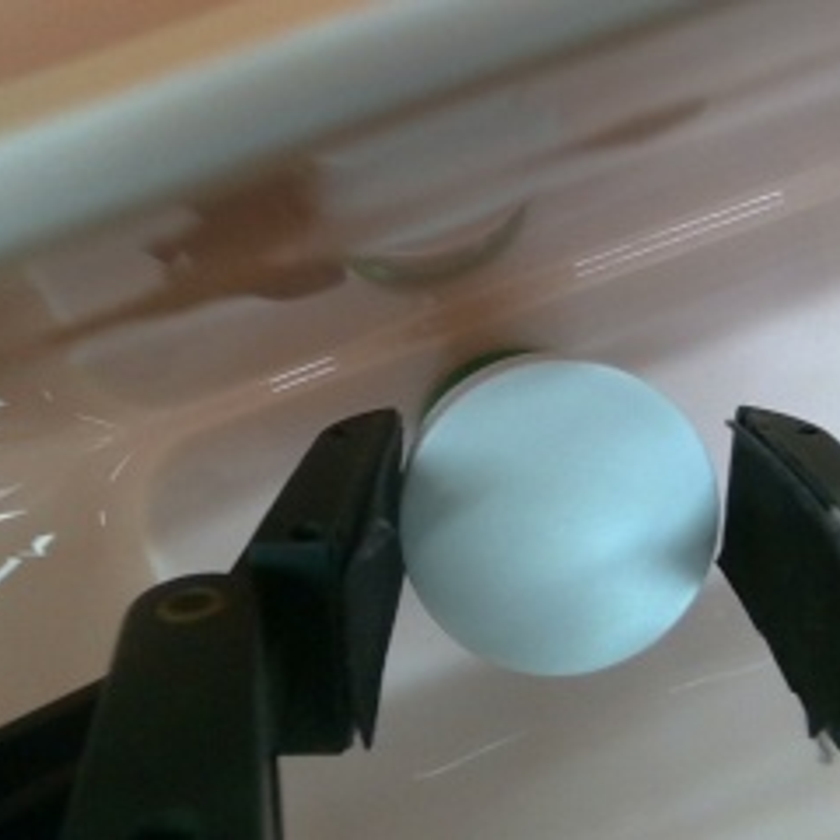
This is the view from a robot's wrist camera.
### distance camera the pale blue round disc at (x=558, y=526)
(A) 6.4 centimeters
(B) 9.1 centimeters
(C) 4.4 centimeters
B

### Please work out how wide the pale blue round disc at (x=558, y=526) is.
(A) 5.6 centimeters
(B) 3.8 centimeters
B

